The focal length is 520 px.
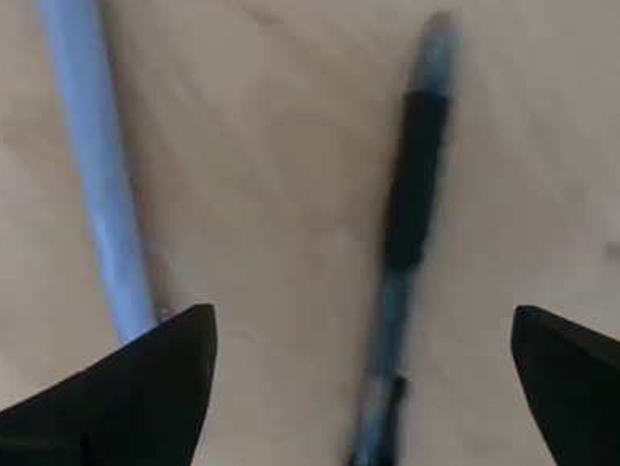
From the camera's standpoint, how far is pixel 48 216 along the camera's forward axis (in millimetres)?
132

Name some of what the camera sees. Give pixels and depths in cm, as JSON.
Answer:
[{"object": "grey pen", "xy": [94, 179], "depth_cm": 11.7}, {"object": "black pen", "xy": [397, 292], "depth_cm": 12.7}]

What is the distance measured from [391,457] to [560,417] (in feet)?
0.219

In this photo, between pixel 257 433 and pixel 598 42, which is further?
pixel 257 433

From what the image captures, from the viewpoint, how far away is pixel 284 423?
14.6 centimetres

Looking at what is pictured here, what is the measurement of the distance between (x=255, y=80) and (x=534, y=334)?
0.079 meters

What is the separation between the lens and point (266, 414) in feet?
0.476

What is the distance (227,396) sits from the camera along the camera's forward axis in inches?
5.69

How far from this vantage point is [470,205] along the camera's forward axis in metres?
0.120

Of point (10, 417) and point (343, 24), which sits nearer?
point (10, 417)

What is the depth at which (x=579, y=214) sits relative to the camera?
0.117 m

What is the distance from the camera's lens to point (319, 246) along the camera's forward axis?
0.417 feet

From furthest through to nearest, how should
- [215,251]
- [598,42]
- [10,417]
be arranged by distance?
[215,251]
[598,42]
[10,417]

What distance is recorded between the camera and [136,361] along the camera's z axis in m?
0.076

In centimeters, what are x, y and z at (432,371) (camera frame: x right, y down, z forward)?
(3.2, 3.6, 13.5)

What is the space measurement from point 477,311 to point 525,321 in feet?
0.095

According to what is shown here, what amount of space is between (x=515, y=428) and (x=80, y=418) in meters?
0.118

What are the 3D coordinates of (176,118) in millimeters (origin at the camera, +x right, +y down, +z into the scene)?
(-31, -27, 120)
